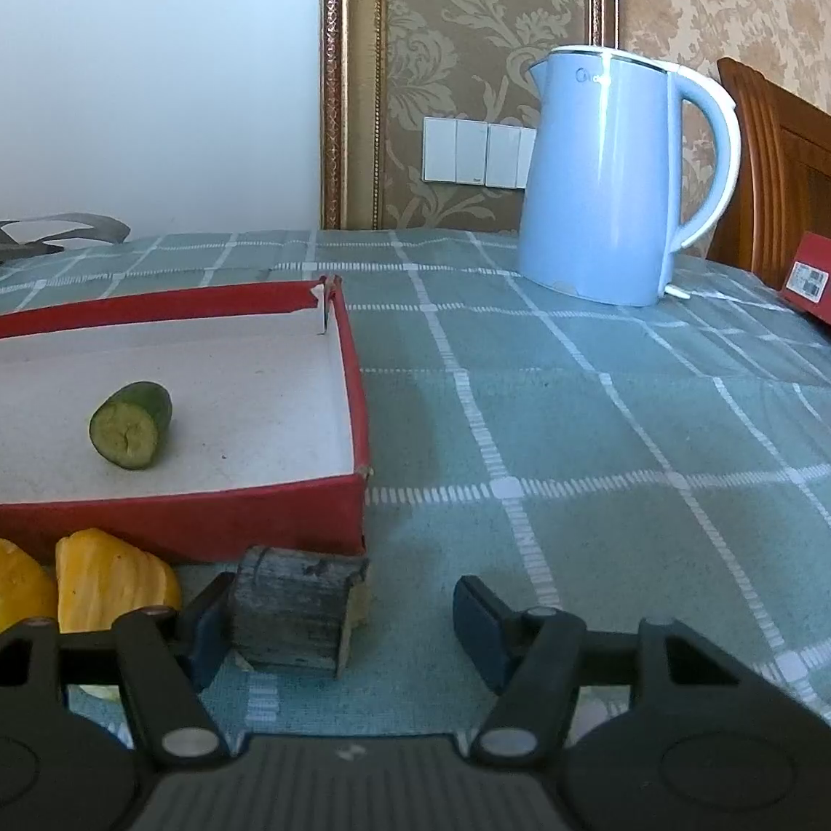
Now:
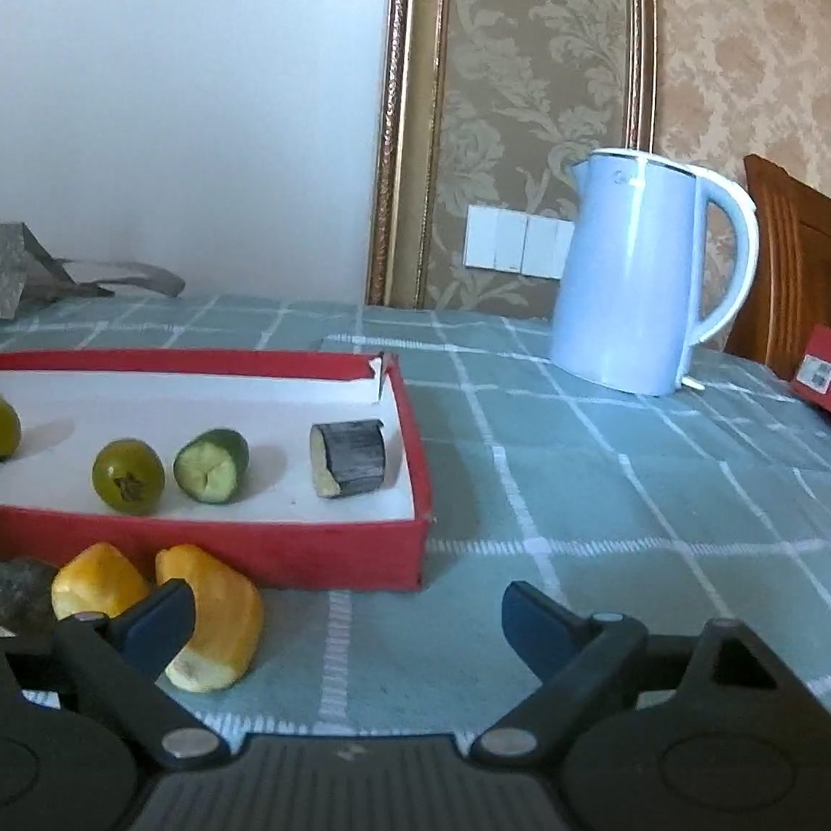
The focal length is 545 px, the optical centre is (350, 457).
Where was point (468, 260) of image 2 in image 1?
[427, 175]
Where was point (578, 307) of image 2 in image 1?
[546, 217]
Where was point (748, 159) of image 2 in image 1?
[722, 63]
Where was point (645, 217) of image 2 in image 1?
[613, 116]
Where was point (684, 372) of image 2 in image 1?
[666, 281]
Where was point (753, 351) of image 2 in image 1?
[737, 259]
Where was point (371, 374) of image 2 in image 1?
[314, 302]
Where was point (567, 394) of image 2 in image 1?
[540, 308]
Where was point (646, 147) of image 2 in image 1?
[611, 46]
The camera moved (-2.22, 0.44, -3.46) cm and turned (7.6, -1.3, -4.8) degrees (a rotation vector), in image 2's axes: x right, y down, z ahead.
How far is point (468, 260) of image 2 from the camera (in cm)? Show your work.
In image 1: (427, 175)
Lens distortion: too large to triangulate
Estimated depth ≈ 71.4 cm
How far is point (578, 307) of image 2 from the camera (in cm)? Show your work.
In image 1: (546, 217)
Lens distortion: too large to triangulate
Estimated depth ≈ 48.0 cm
